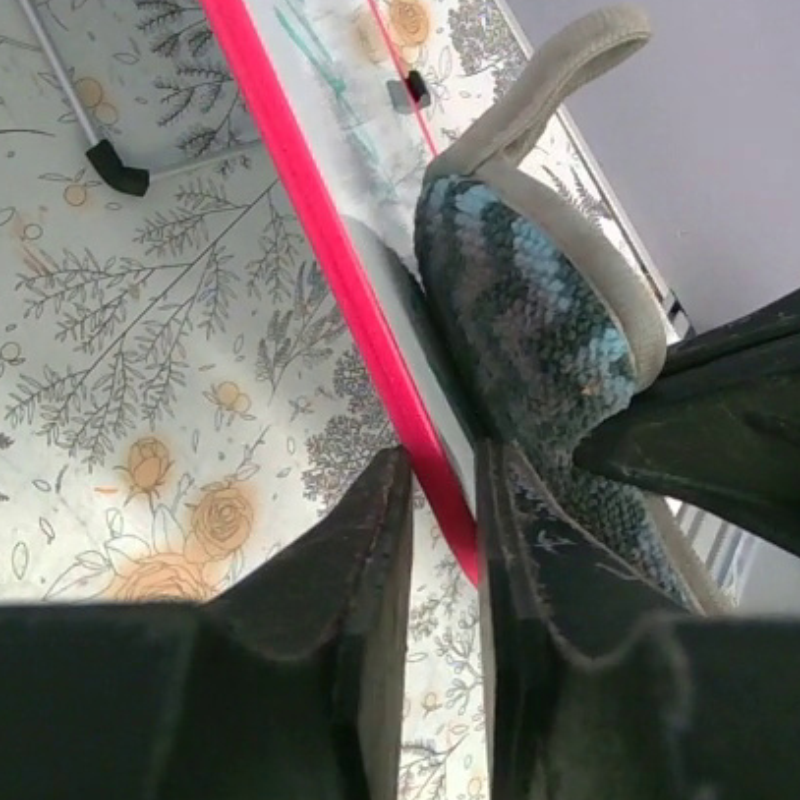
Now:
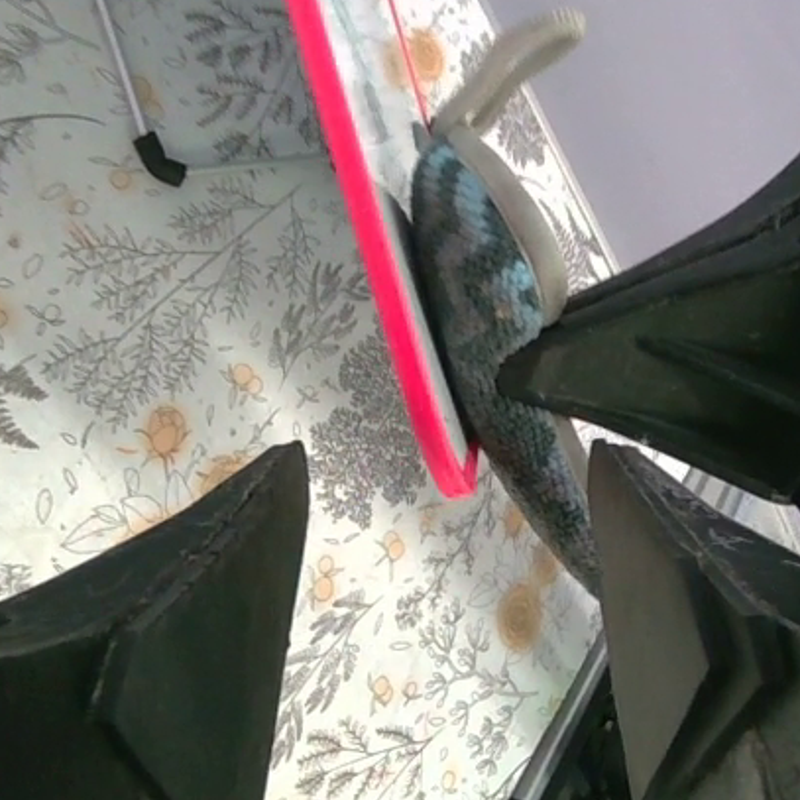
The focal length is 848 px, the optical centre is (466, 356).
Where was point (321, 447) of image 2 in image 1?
[319, 460]
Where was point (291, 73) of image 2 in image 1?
hidden
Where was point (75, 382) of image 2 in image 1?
[44, 423]
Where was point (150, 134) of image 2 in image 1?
[102, 142]
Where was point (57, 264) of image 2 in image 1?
[12, 297]
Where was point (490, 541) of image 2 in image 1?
hidden
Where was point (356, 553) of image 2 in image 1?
hidden
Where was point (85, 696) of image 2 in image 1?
on the gripper
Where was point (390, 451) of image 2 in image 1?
hidden
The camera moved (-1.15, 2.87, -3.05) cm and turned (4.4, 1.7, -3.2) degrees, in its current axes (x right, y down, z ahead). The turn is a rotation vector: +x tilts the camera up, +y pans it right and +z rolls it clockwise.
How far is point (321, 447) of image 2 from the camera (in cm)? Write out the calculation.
In image 1: (319, 460)
Lens distortion: small
Without the rotation = (319, 460) rotated by (-4.4, -1.7, 3.2) degrees = (283, 518)
Parallax in y = 518 − 447 = 71 px
Pixels from centre = 518 − 356 = 162 px
Depth = (focal length × move down − pixels from centre × move ahead) ÷ parallax = (848 × 2.87 − 162 × (-3.05)) ÷ 71 = (2433.76 − (-494.1)) ÷ 71 = 2927.86 ÷ 71 = 41.2 cm
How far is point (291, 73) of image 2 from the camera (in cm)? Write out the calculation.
In image 1: hidden, so can't triangulate
Depth by eye ≈ 42.4 cm
